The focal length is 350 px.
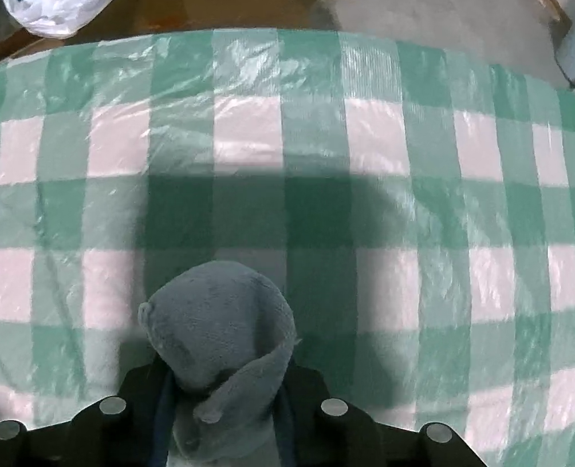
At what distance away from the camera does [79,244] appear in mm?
135

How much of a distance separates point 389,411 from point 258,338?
0.09m

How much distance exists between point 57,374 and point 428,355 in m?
0.17

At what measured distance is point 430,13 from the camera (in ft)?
2.35

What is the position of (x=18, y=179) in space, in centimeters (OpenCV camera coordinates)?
(-13.0, -2.9, 13.5)

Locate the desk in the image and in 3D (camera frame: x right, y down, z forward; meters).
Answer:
(495,225), at (0.108, -0.006, 0.159)

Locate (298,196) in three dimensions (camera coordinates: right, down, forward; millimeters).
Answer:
(5, -16, 150)

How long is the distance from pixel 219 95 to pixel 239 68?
0.053 ft

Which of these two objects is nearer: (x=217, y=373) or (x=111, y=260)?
(x=217, y=373)

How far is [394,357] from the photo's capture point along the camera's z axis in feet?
0.47

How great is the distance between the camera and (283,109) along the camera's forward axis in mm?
152

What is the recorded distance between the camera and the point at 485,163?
162 mm

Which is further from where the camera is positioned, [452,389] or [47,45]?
[47,45]

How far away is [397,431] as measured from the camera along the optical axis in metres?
0.07

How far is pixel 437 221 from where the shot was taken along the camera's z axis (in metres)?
0.15

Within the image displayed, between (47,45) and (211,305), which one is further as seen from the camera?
(47,45)

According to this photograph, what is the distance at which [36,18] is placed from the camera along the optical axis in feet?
0.80

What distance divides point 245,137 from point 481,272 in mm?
128
